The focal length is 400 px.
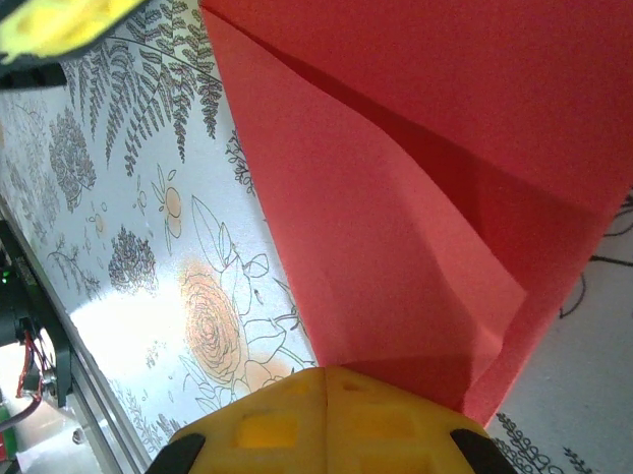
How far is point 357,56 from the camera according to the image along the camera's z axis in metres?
0.076

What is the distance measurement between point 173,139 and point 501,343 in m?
0.111

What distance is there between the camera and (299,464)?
0.056 m

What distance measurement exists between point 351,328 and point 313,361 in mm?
17

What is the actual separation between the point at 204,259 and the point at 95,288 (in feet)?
0.413

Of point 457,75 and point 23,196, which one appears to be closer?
point 457,75

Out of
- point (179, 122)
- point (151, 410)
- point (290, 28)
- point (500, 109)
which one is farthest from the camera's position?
point (151, 410)

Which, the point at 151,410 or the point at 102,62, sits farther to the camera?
the point at 151,410

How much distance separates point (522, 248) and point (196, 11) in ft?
0.334

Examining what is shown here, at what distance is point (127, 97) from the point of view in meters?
0.147

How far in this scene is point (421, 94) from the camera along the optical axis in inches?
2.72

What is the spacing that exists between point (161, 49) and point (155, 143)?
0.031 meters

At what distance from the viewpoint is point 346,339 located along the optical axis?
89 mm

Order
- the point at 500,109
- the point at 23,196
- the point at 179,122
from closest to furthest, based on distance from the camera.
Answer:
the point at 500,109
the point at 179,122
the point at 23,196

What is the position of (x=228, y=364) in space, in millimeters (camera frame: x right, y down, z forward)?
(-28, 41, 129)

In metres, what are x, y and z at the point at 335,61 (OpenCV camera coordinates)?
(0.004, -0.035, 0.080)

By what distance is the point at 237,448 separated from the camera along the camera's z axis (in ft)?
0.200

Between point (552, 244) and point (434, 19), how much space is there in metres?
0.040

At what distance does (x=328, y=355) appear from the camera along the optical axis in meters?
0.093

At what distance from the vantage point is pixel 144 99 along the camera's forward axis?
138 millimetres

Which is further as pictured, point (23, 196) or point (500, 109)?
point (23, 196)

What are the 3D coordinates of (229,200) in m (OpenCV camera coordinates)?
(-0.024, -0.010, 0.112)

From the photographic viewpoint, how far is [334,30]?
3.08 inches
